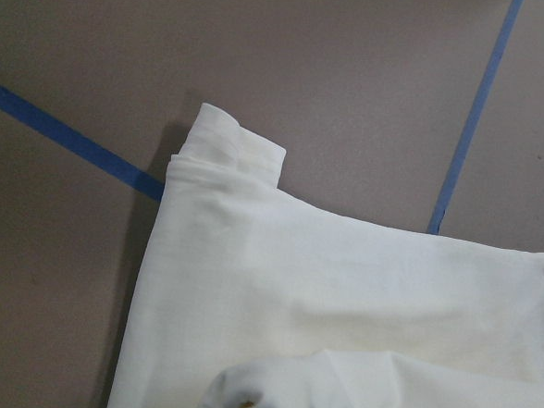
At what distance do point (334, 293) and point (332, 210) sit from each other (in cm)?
5.0

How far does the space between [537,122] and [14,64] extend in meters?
0.370

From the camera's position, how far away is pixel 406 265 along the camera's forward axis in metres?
0.270

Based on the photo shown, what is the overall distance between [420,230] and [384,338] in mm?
76

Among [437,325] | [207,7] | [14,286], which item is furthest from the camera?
[437,325]

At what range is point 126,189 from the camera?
217mm

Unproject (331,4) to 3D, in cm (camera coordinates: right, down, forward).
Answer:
(3.9, -13.1, 28.5)

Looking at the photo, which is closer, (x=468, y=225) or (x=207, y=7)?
(x=207, y=7)

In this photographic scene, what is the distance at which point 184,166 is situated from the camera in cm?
22.1

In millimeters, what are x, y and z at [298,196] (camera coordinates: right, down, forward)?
(16, -4, 254)

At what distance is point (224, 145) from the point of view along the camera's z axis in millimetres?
231

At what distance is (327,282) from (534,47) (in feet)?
0.932

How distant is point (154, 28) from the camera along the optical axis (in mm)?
234

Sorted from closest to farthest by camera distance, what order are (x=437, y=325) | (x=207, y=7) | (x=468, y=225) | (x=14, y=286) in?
(x=14, y=286), (x=207, y=7), (x=437, y=325), (x=468, y=225)

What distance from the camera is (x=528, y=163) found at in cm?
34.2

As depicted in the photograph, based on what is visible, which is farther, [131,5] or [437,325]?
[437,325]

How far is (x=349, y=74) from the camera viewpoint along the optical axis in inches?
11.12

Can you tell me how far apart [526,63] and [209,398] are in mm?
356

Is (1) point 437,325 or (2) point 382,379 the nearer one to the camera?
(2) point 382,379

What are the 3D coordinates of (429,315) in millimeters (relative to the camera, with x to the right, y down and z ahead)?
(99, 70, 269)

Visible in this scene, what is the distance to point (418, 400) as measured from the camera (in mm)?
241

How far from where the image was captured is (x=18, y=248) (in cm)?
19.4

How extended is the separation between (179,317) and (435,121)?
22.0 centimetres
